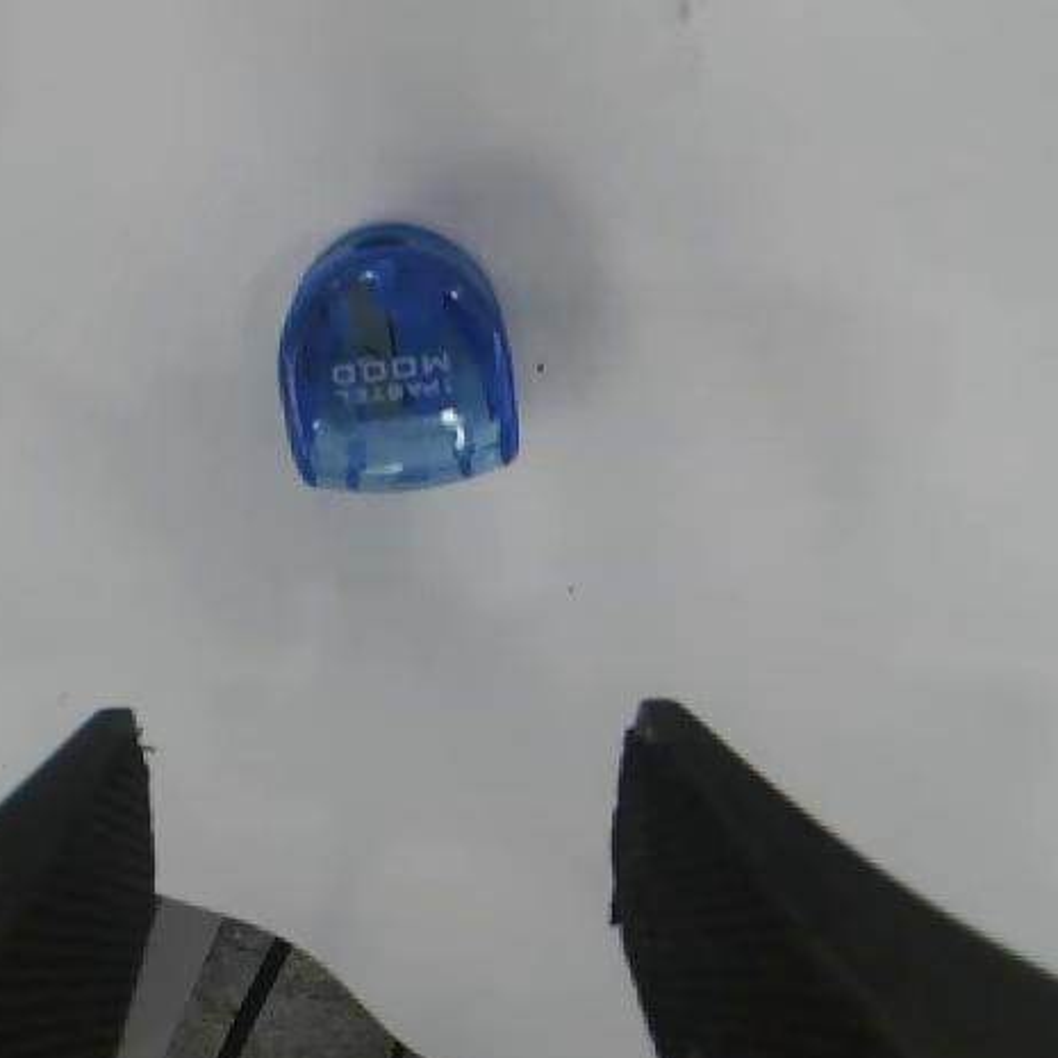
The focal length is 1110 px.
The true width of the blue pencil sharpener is 0.04 m.
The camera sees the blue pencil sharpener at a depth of 0.17 m.
